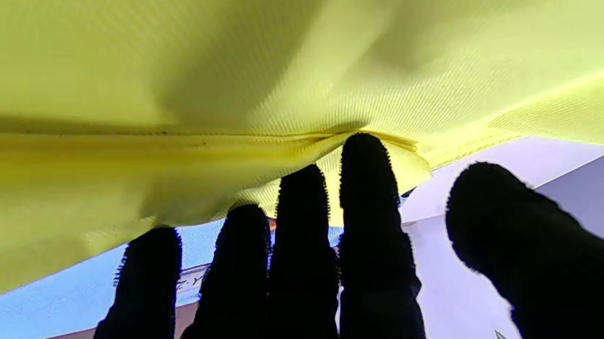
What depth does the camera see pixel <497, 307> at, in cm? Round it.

80

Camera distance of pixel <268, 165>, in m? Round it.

0.10

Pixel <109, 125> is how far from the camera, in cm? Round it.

8

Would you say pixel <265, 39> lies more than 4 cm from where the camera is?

yes

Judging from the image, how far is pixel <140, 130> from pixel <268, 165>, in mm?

33

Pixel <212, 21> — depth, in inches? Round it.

3

